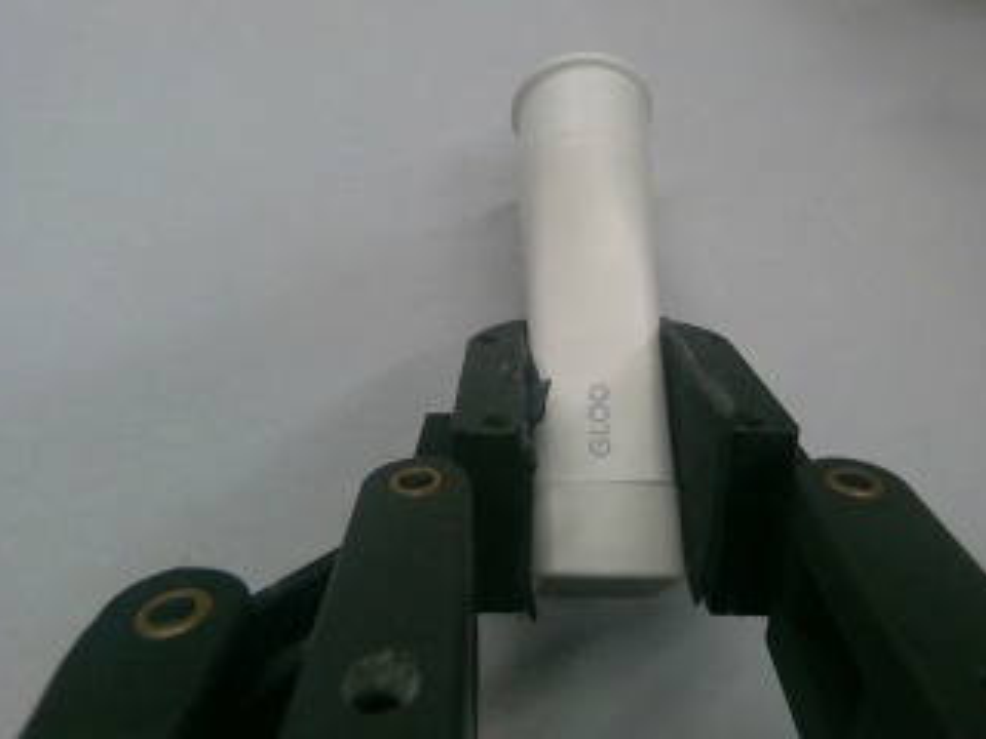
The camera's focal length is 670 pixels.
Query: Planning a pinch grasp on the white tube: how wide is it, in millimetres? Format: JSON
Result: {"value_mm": 17}
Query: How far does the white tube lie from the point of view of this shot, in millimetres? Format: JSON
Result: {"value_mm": 78}
